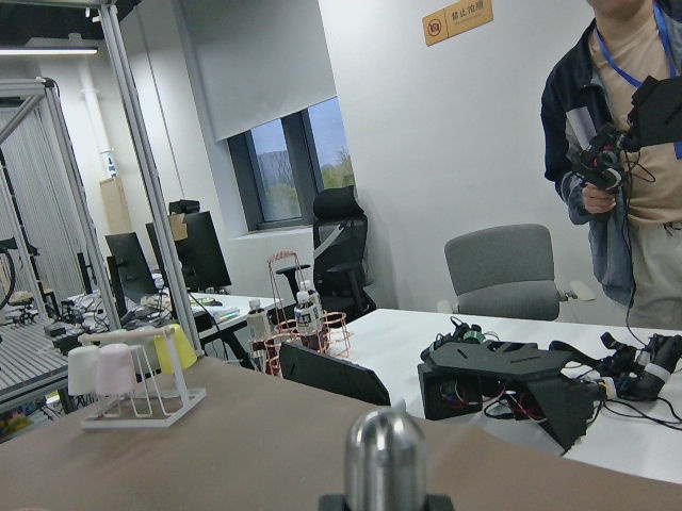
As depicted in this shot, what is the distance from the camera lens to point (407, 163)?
2.96 metres

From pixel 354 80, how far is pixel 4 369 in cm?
237.1

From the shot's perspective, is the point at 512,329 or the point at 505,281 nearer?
the point at 512,329

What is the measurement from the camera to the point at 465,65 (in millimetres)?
2537

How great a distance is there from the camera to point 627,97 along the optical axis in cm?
117.4

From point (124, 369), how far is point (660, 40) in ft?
4.44

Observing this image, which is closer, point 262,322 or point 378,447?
point 378,447

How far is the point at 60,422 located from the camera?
1.08 m

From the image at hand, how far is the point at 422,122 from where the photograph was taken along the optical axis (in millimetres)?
2808

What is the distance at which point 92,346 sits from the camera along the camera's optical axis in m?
1.02

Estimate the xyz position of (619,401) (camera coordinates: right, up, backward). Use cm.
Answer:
(50.0, -26.7, -88.7)

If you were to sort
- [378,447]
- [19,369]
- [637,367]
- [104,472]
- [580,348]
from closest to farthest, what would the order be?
[378,447] < [104,472] < [637,367] < [580,348] < [19,369]

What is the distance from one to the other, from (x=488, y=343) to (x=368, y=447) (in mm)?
882

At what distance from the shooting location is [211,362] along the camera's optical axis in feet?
4.12

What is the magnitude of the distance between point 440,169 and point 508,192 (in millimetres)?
422

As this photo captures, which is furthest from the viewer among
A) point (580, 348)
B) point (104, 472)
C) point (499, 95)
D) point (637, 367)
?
point (499, 95)

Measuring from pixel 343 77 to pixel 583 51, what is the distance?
2067 millimetres

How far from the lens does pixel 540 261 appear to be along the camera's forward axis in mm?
2093

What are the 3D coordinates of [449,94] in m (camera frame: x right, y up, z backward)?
(0.573, 0.858, -2.644)

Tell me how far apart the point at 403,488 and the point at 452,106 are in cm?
272.7

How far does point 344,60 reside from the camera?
3077 mm

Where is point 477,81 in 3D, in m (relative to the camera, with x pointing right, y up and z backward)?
(0.692, 0.882, -2.515)

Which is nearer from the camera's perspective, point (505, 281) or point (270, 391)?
point (270, 391)
